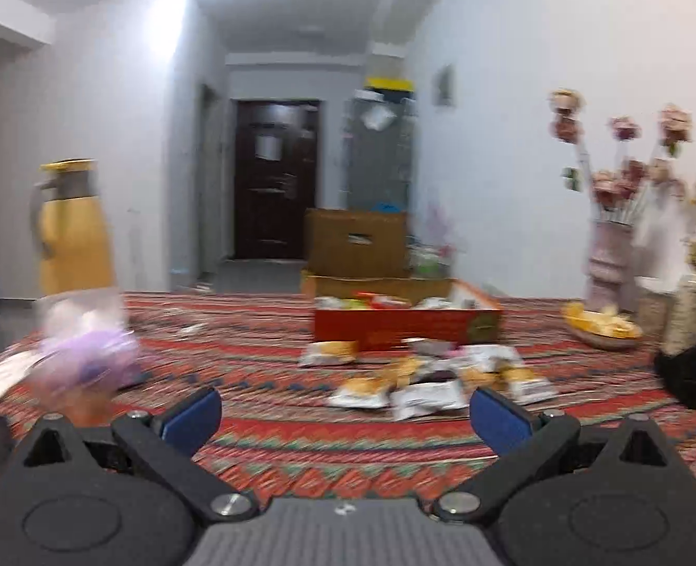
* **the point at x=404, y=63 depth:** 3.46 m
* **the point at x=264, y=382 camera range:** 0.50 m
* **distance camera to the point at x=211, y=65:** 3.53 m
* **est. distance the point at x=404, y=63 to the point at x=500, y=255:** 2.71 m
